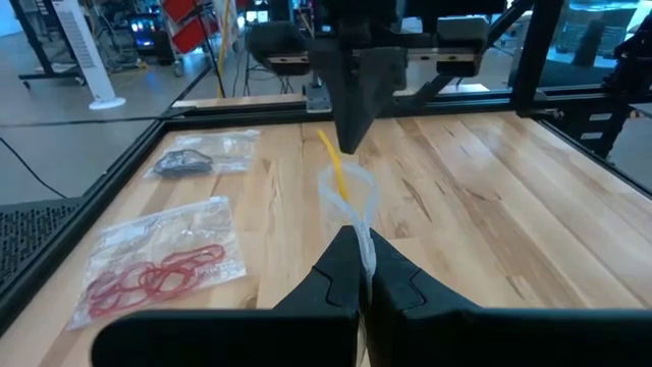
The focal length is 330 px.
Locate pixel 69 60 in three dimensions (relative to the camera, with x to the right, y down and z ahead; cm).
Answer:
(-295.4, -143.9, 372.1)

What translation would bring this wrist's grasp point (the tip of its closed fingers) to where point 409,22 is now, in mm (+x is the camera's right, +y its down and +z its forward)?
(54, -151, 155)

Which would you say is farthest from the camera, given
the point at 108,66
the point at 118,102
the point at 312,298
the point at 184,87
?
the point at 108,66

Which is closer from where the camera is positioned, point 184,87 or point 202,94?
point 202,94

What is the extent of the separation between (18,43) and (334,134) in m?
6.128

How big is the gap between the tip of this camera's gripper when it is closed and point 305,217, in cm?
31.8

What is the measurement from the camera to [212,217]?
43.1 centimetres

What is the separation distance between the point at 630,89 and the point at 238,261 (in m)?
0.852

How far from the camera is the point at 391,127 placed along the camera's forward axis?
2.107 feet

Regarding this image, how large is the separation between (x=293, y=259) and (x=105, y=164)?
236.5 cm

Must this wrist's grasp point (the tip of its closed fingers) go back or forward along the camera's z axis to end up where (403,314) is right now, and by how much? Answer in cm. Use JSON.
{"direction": "back", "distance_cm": 5.1}

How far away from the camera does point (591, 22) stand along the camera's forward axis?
1.849m

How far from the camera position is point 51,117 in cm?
299.8

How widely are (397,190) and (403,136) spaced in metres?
0.178

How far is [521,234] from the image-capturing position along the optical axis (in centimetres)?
38.2

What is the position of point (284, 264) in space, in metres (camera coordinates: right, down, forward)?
(-0.048, 0.084, 0.356)

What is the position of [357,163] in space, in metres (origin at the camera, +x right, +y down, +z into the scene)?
(0.045, -0.037, 0.531)

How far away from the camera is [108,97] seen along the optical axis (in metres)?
3.207

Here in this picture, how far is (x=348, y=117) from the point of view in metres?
0.256

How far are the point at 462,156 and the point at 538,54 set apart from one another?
0.292m

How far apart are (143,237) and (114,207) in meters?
0.096

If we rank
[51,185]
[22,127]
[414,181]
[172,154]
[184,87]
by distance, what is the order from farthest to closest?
[184,87] > [22,127] > [51,185] > [172,154] > [414,181]

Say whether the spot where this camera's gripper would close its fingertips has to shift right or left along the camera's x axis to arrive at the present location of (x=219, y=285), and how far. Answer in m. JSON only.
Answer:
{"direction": "left", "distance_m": 0.121}

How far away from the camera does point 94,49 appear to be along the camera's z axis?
118.22 inches

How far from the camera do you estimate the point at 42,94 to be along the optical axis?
11.884ft

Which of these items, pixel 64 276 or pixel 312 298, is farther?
pixel 64 276

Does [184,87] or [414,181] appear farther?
[184,87]
